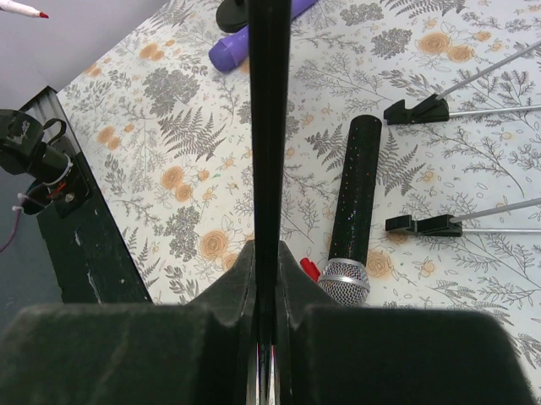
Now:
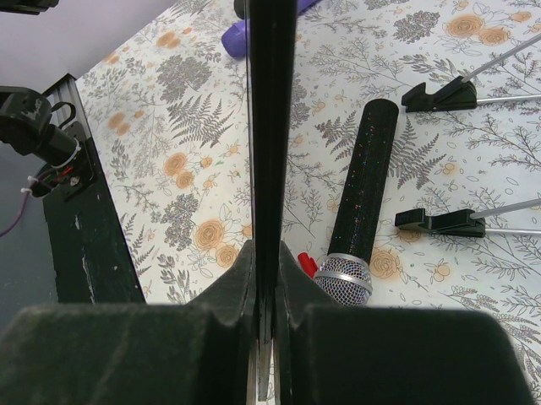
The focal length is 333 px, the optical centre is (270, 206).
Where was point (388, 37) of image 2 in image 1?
[366, 53]
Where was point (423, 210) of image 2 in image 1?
[409, 216]
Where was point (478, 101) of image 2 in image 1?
[450, 115]
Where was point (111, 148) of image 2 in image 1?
[104, 162]
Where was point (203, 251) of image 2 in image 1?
[209, 260]
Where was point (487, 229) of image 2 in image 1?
[463, 230]
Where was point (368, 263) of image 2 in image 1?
[364, 265]
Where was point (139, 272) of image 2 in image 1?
[147, 284]
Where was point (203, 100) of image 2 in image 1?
[194, 114]
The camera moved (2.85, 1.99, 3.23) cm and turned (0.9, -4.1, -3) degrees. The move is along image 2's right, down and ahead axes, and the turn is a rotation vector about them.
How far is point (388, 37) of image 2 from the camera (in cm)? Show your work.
In image 1: (366, 53)
Lens distortion: small
Corrected for the turn = (366, 53) rotated by (-0.9, 4.1, 3) degrees = (400, 62)
Shift in y = 62 - 37 = 25 px
Pixels from centre = 62 - 206 = -144 px
Depth = (focal length · move down - pixels from centre · move ahead) / shift = (333 · 1.99 - (-144) · 3.23) / 25 = (662.67 - (-465.12)) / 25 = 1127.79 / 25 = 45.1 cm
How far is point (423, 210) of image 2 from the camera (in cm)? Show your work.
In image 1: (409, 216)
Lens distortion: small
Corrected for the turn = (409, 216) rotated by (-0.9, 4.1, 3) degrees = (437, 230)
Shift in y = 230 - 210 = 20 px
Pixels from centre = 230 - 206 = 24 px
Depth = (focal length · move down - pixels from centre · move ahead) / shift = (333 · 1.99 - 24 · 3.23) / 20 = (662.67 - 77.52) / 20 = 585.15 / 20 = 29.3 cm
